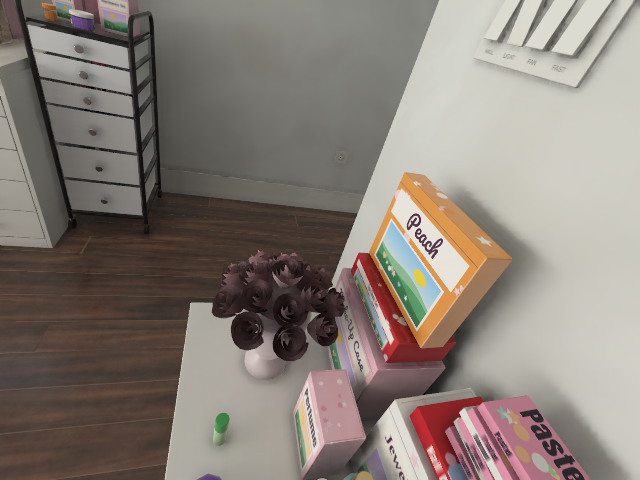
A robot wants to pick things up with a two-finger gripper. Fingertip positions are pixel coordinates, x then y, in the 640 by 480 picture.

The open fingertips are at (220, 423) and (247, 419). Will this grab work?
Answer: No

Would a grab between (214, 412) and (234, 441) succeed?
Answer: Yes

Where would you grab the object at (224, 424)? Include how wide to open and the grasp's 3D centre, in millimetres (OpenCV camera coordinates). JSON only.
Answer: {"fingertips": [[207, 428], [234, 431]], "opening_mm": 40, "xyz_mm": [-146, 279, 456]}

